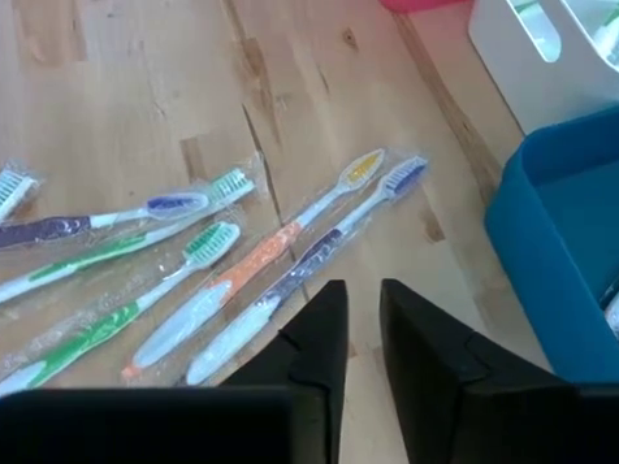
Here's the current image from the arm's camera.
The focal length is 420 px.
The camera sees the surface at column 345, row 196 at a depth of 25.0 cm.
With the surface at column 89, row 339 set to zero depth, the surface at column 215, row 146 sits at 4.2 cm.
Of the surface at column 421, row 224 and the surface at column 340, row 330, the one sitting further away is the surface at column 421, row 224.
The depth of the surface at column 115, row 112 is 27.2 cm.
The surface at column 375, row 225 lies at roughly 24.4 cm from the camera.
